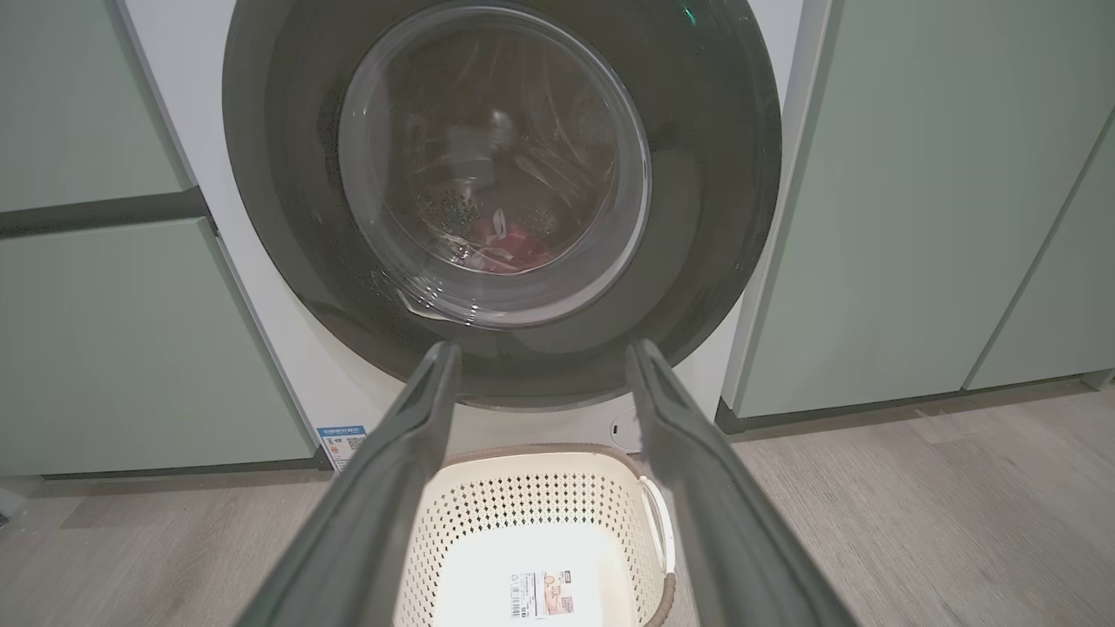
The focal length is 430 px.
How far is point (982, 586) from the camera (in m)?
0.517
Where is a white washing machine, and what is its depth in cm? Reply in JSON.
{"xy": [485, 166], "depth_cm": 46.3}
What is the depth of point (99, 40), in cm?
34.0
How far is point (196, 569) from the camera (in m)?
0.602
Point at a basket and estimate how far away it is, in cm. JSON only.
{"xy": [543, 529], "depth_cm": 60.7}
